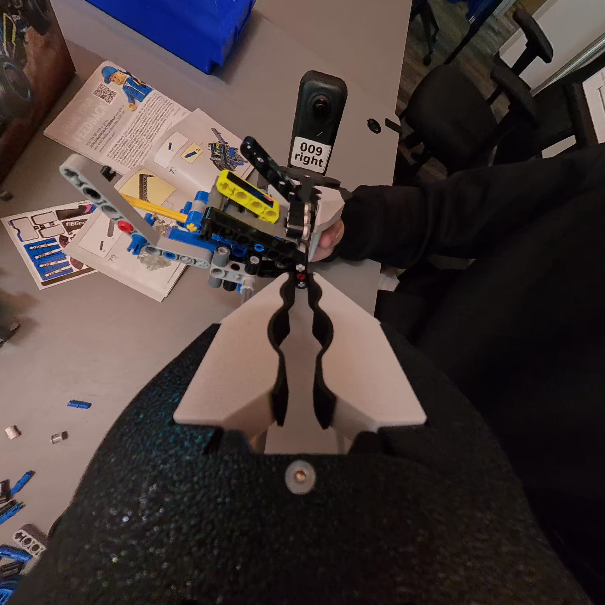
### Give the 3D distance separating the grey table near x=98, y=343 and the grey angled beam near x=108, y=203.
0.210 m

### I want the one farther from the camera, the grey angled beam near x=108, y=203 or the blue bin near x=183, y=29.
The blue bin

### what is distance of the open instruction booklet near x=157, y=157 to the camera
0.307 m

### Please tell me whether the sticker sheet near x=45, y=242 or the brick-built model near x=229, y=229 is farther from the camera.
The sticker sheet

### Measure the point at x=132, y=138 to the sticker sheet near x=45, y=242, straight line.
0.157 m

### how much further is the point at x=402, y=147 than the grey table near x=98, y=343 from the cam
1.273 m

